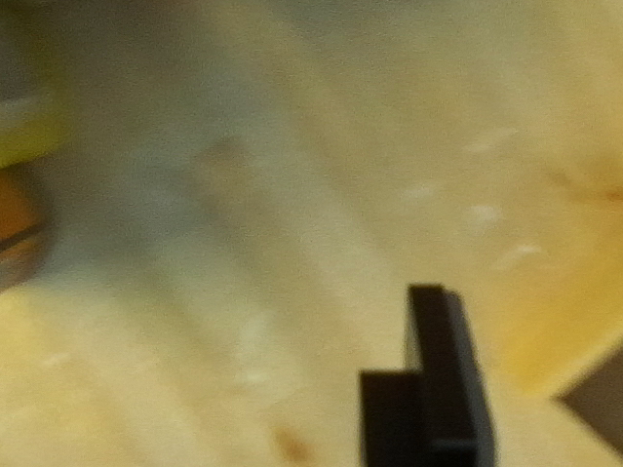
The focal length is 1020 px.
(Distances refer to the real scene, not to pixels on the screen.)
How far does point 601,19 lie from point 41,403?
29.6 cm

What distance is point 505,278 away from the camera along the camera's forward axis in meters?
0.451

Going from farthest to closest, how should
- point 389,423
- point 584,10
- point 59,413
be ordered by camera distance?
point 59,413, point 584,10, point 389,423

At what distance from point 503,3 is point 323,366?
174mm

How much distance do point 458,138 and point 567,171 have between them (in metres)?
0.050

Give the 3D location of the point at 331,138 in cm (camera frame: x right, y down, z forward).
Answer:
(0.9, -4.0, 44.2)

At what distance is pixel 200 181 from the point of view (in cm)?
44.5

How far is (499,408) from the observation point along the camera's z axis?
0.461 meters

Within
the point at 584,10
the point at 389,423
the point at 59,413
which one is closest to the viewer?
the point at 389,423

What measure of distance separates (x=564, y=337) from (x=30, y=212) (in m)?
0.222

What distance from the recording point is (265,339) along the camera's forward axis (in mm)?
457

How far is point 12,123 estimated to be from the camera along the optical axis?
36.6cm

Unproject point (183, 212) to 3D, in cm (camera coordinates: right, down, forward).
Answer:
(-5.5, -0.9, 44.8)

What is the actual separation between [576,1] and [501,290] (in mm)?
126

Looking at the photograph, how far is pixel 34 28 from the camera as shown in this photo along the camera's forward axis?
1.410ft

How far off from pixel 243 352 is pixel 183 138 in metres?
0.098

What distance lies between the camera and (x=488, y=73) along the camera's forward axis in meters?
0.437

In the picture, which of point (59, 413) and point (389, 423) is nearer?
point (389, 423)

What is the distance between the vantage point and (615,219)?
0.446 meters

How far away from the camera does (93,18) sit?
0.434 meters

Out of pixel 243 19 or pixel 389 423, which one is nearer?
pixel 389 423

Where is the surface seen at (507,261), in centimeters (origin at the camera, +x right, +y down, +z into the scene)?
(8.7, 1.3, 45.0)

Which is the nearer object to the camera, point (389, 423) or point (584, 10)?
point (389, 423)
